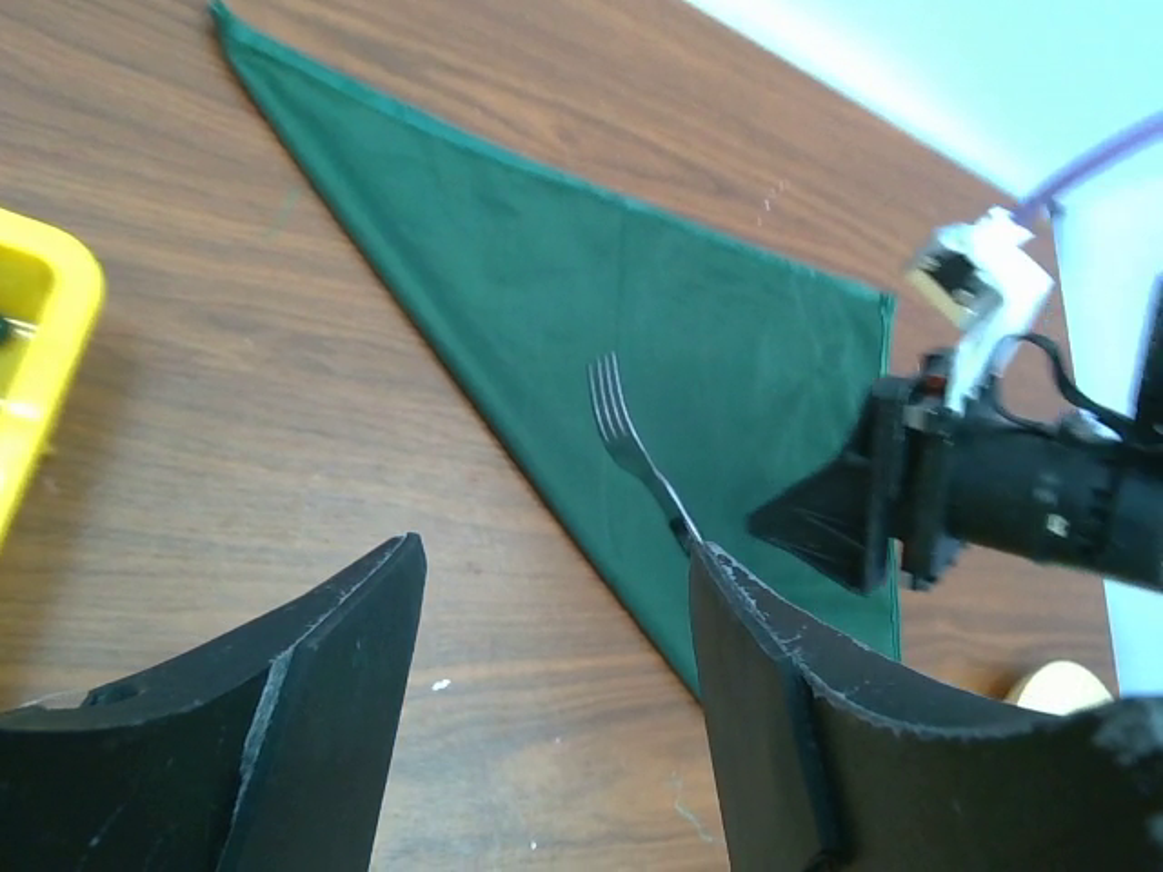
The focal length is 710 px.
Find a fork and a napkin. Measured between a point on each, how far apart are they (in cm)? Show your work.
Fork: at (633, 455), depth: about 40.1 cm
Napkin: at (600, 309), depth: about 41.1 cm
Difference across the image: about 8.6 cm
Depth difference = 41.1 - 40.1 = 1.0 cm
Straight-line distance = sqrt(difference across the image^2 + depth difference^2) = sqrt(8.6^2 + 1.0^2) = 8.7 cm
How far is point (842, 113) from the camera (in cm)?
58.7
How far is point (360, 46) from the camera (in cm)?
36.5
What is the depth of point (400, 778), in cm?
30.3
